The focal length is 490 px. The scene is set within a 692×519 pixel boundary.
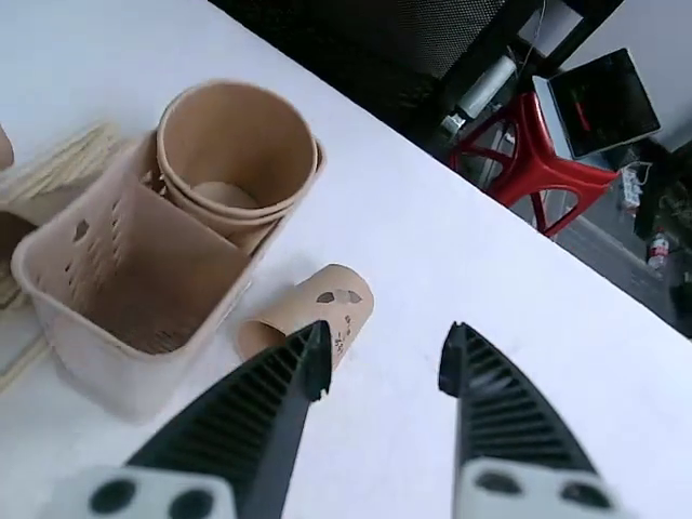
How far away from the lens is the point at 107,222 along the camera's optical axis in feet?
0.857

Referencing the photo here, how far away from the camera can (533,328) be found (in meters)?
0.488

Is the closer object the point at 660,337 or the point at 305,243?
the point at 305,243

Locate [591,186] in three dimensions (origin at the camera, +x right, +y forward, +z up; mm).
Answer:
(575, 1219, 183)

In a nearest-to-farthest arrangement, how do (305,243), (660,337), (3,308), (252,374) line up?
(252,374)
(3,308)
(305,243)
(660,337)

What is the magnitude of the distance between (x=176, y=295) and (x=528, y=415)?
11.31 inches

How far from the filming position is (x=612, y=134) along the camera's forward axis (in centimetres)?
113.6

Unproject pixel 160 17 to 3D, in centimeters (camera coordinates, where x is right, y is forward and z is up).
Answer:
(-18.8, 45.8, 22.7)

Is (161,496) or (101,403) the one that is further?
(101,403)

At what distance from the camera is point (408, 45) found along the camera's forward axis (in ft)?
2.371

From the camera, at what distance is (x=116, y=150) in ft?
1.255

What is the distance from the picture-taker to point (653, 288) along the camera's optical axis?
1930 millimetres

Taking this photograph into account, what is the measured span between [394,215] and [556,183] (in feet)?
2.933

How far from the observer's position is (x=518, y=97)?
1.272m

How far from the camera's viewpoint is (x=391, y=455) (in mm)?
372

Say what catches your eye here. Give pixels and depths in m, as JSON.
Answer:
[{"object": "beige perforated plastic basket", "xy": [109, 314], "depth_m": 0.327}]

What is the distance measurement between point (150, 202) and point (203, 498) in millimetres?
221

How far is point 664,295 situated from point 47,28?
2.147 meters
